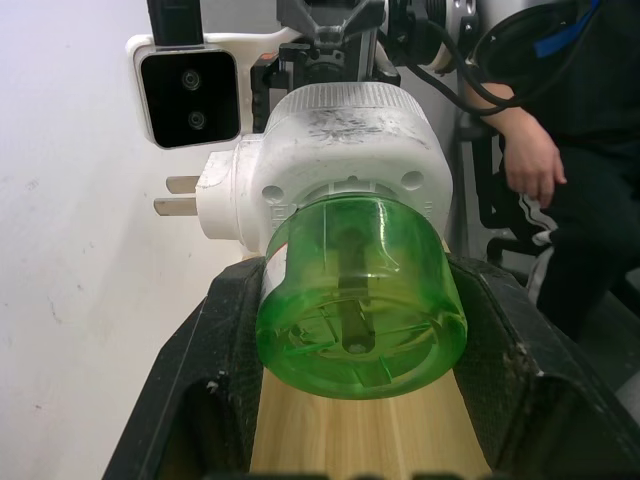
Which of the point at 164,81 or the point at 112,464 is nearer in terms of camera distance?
the point at 112,464

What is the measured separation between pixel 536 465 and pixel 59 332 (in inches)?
11.17

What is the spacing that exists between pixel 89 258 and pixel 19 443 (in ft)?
0.412

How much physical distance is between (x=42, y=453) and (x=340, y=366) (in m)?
0.243

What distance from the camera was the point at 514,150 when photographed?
0.814 metres

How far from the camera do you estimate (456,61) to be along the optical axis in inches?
9.64

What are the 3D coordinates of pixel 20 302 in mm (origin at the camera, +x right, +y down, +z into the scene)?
(-179, 39, 236)

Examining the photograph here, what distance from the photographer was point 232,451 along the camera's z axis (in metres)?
0.066

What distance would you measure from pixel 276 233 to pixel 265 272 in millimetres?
11

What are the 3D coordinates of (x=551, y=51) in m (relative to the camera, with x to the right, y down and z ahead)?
(0.142, -0.113, 0.241)

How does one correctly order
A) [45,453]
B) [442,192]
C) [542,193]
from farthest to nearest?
[542,193] > [45,453] > [442,192]

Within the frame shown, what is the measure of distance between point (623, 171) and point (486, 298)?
0.986 metres

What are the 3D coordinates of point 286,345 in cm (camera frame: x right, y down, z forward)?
(-0.6, 2.1, 7.7)

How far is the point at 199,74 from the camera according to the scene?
16.3 cm

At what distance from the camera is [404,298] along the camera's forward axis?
0.070 metres

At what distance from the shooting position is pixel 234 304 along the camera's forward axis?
72 millimetres

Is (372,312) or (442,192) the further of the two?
(442,192)

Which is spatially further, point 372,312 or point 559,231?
point 559,231

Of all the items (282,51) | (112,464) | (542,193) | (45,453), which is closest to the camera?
(112,464)

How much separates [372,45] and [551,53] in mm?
161

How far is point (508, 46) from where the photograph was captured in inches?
9.25

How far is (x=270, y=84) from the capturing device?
6.35 inches

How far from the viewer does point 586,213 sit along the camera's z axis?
32.05 inches
